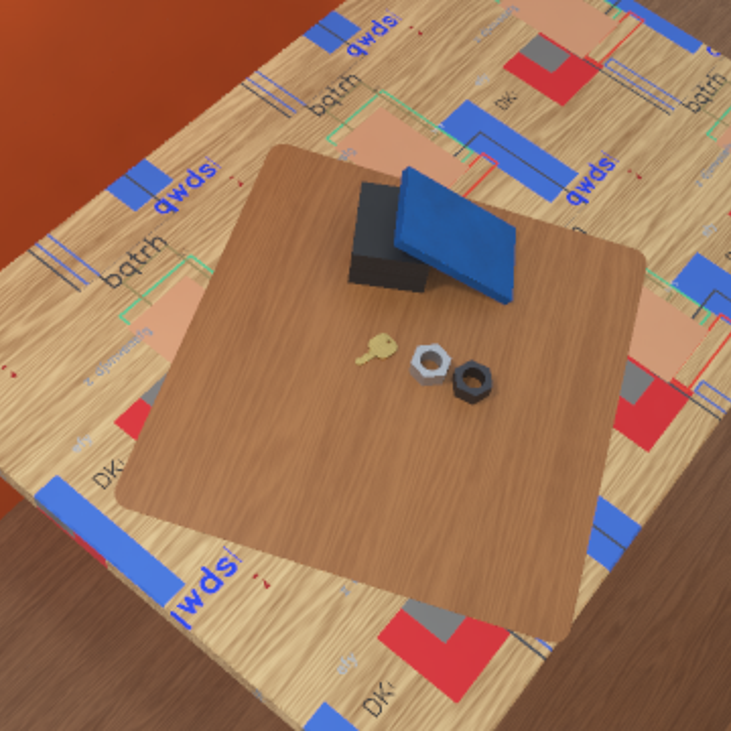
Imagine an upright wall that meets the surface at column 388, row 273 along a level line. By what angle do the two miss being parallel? 0 deg.
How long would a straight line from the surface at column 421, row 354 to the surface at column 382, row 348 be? 1.5in.
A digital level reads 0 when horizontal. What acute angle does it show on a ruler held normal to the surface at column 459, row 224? 59 deg.
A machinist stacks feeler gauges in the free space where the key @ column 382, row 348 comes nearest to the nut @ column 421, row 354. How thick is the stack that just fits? 0.7in.
